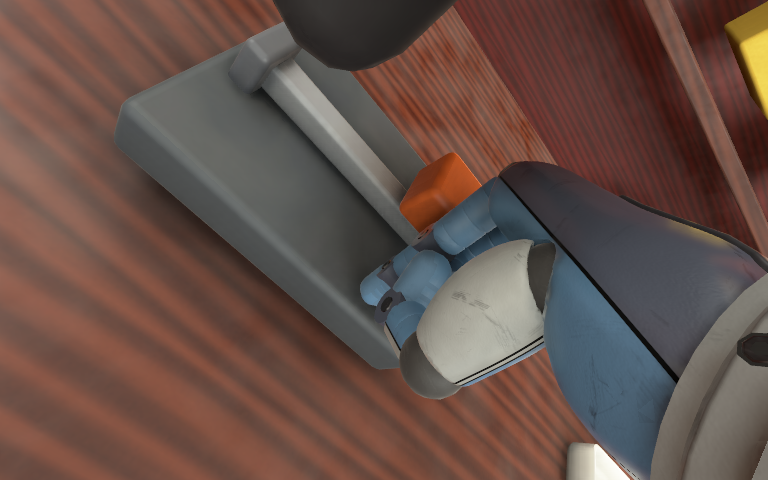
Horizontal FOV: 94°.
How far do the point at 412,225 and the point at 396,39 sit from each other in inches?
4.06

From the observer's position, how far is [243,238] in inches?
5.87

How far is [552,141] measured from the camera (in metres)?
1.297

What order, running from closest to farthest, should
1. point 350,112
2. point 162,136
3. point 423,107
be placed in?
point 162,136 → point 350,112 → point 423,107

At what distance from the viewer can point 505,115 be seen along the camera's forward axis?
0.473 metres

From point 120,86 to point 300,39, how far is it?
0.462 ft

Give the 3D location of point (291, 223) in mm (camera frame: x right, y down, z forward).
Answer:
(-39, -7, 150)

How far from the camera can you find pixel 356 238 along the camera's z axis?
0.171 meters

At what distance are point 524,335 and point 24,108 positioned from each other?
0.635 feet

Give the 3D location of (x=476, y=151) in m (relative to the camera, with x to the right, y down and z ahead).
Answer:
(0.099, -0.095, 0.384)

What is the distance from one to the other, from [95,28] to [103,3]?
16 mm

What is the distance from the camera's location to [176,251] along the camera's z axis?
0.522ft

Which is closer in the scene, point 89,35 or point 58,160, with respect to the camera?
point 58,160

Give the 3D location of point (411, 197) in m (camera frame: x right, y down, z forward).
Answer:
(0.012, -0.019, 0.160)

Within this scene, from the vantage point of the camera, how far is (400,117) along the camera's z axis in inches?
12.13

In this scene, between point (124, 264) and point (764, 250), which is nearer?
point (124, 264)

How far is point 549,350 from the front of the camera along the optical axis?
0.232ft

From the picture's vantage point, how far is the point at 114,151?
0.155 metres

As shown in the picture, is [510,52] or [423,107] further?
[510,52]

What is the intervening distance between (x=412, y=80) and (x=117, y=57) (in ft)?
0.785

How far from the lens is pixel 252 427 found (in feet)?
0.518

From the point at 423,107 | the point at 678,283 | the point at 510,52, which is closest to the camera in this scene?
the point at 678,283

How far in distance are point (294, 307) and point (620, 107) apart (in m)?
1.329
